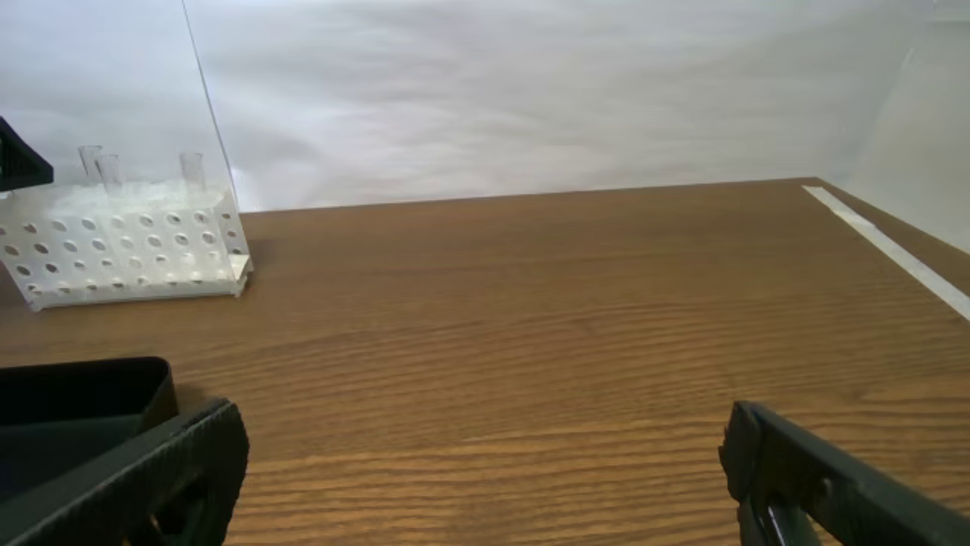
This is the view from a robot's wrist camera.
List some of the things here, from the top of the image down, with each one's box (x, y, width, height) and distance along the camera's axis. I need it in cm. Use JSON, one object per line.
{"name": "white perforated rack", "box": [0, 147, 253, 164], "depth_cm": 41.6}
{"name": "black plastic bin", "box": [0, 358, 177, 146], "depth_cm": 32.5}

